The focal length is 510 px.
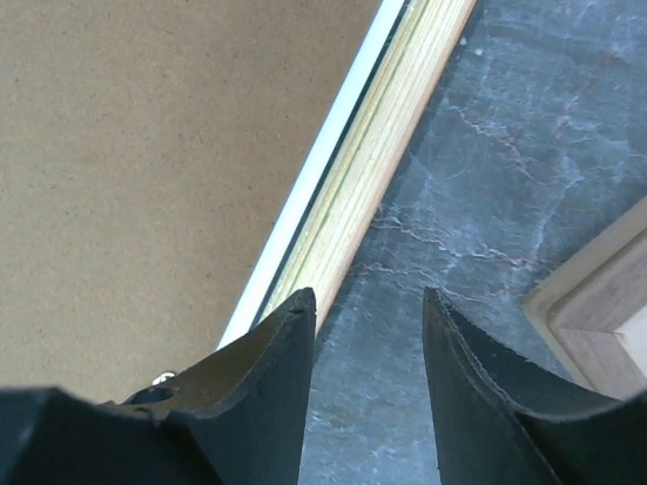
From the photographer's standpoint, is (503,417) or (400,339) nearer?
(503,417)

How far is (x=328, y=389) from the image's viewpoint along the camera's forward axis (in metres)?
0.21

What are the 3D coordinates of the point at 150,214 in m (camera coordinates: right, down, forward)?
(-0.061, -0.010, 0.189)

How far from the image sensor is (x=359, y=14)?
0.600 ft

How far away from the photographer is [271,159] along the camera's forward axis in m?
0.19

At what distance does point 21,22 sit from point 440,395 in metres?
0.18

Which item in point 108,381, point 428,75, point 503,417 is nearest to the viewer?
point 503,417

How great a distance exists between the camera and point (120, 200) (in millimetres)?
188

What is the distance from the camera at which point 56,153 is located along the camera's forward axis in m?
0.18

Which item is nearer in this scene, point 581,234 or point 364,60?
point 364,60

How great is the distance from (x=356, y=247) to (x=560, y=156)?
0.10m

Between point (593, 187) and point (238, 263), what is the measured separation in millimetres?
148

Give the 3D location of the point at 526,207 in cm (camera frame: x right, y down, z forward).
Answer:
(8.4, -1.5, 20.3)

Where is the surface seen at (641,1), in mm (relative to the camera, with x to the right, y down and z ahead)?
(130, -99, 194)

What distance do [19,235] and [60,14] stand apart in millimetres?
77

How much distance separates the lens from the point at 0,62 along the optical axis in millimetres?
179

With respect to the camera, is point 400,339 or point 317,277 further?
point 400,339

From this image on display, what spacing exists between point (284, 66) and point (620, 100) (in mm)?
138

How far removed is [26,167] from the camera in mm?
184

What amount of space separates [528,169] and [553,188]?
1.4 cm

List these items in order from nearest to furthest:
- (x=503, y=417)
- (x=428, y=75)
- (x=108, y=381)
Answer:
(x=503, y=417)
(x=428, y=75)
(x=108, y=381)

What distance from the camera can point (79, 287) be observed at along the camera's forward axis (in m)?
0.19

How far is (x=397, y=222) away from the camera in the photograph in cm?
20.2
